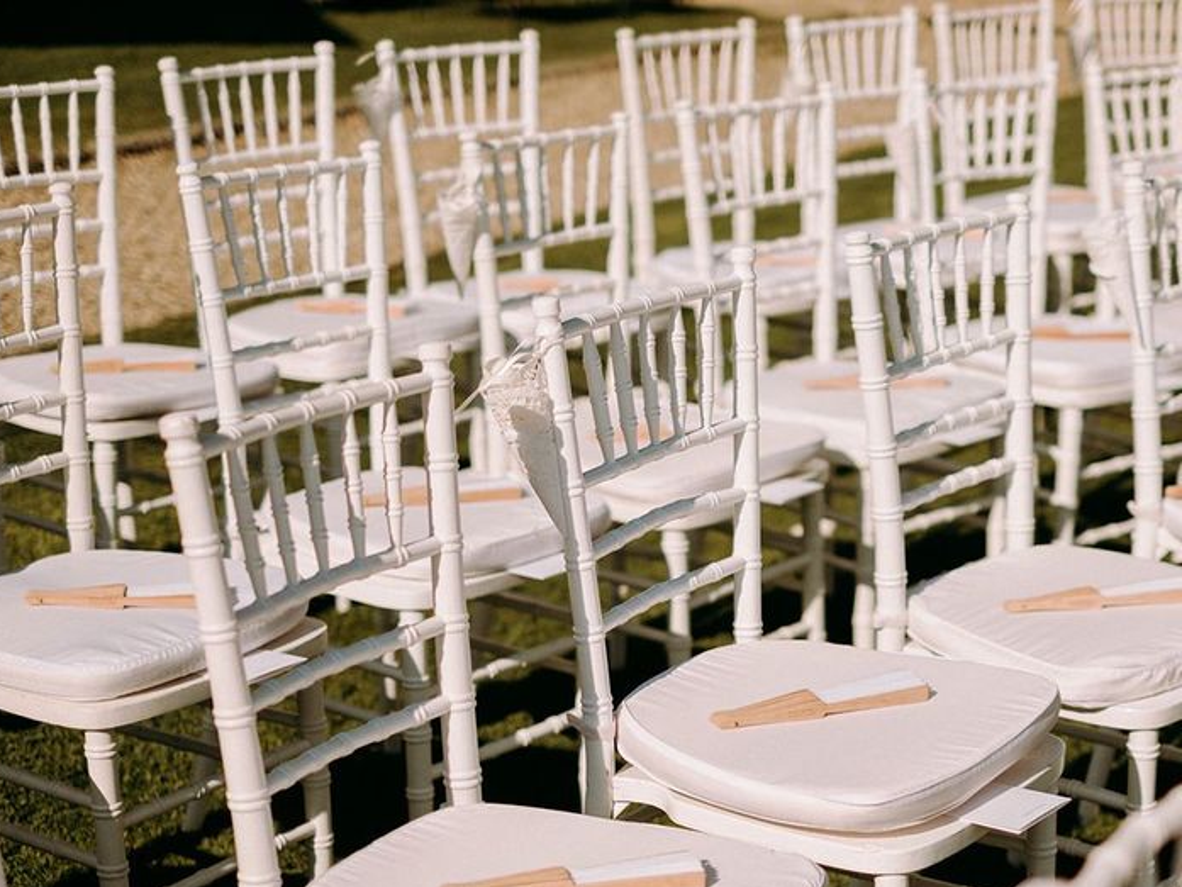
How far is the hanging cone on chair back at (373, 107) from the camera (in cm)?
494.9
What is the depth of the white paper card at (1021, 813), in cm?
231.1
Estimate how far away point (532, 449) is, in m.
2.385
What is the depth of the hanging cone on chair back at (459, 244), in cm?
405.9
